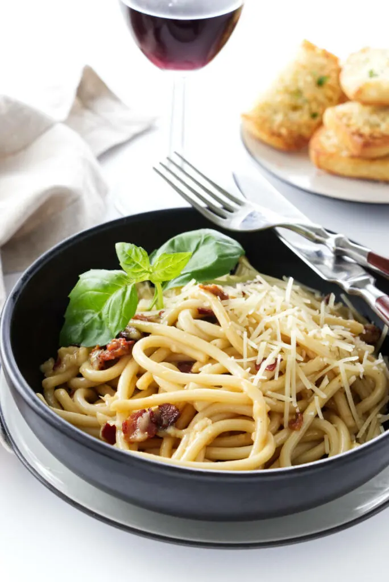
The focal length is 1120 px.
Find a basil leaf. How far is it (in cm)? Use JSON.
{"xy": [203, 256], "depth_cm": 64.1}
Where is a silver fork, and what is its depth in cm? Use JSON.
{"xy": [246, 210], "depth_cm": 69.0}
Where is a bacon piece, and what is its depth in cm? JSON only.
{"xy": [149, 422], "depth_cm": 56.3}
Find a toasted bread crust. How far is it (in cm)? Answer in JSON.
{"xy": [297, 100], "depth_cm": 84.7}
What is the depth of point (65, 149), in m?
0.79
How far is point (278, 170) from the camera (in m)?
0.82
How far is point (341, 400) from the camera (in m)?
0.60
